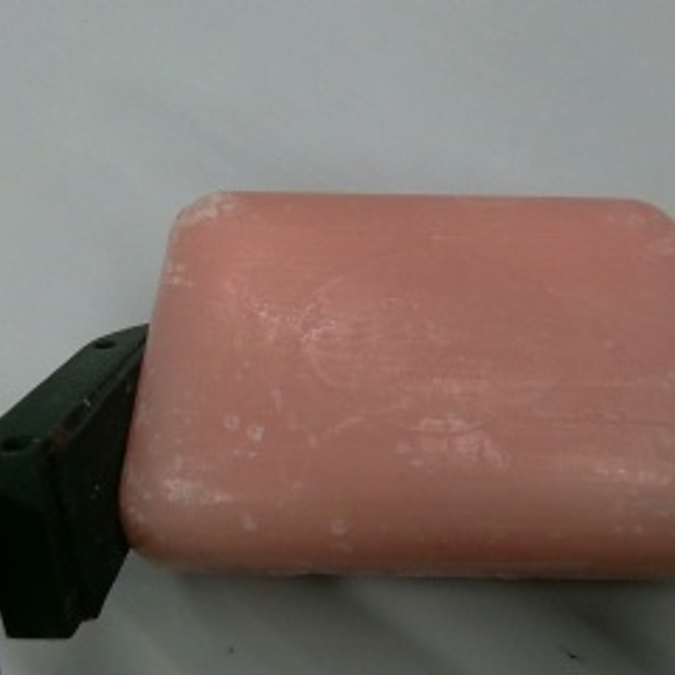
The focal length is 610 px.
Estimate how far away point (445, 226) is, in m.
0.079
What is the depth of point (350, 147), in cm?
13.1
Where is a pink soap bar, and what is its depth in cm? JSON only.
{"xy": [437, 400], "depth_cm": 6.9}
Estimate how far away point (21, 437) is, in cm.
6.4
